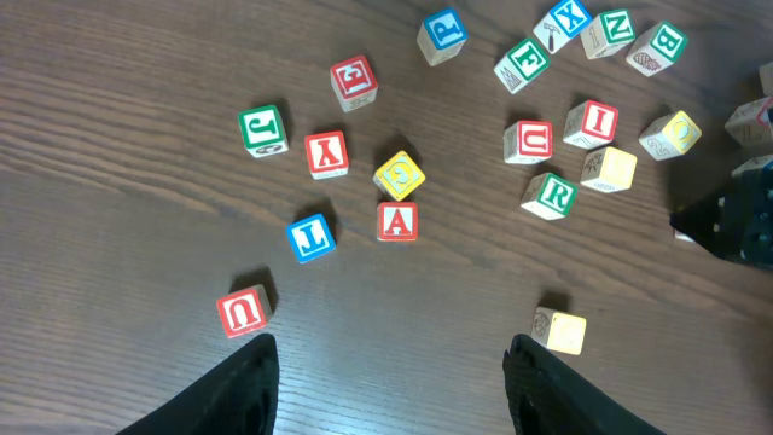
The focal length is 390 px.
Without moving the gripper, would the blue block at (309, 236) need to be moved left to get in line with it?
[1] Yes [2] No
[2]
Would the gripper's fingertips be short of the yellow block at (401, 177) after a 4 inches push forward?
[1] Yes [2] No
[1]
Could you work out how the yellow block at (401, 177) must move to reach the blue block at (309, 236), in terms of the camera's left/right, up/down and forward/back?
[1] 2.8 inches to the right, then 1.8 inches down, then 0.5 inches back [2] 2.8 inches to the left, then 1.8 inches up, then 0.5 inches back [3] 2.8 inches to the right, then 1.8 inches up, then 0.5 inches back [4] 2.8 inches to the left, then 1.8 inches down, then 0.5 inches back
[4]
